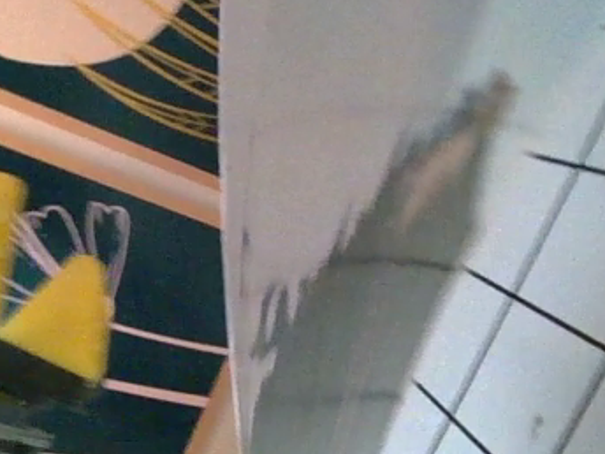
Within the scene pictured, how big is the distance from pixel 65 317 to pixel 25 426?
80mm

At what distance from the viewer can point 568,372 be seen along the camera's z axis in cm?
44.3

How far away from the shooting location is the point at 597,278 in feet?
1.478

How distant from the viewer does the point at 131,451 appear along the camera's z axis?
648 millimetres

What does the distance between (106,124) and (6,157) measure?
3.42 inches

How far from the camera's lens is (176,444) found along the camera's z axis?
0.660 m

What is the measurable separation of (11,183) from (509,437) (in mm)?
359

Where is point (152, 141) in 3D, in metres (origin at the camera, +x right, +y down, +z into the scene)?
(-0.129, -0.073, 0.589)

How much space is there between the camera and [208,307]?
63.7 centimetres

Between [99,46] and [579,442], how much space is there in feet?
1.472

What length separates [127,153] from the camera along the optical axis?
58.5cm

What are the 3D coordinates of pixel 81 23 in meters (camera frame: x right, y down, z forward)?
(-0.178, -0.164, 0.550)

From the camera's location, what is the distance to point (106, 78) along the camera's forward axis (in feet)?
1.856

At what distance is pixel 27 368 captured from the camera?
1.070 feet

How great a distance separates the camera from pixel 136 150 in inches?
23.08

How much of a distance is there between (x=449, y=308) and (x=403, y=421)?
9.8 cm

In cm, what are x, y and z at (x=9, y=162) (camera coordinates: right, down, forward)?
(-24.2, -5.3, 55.5)
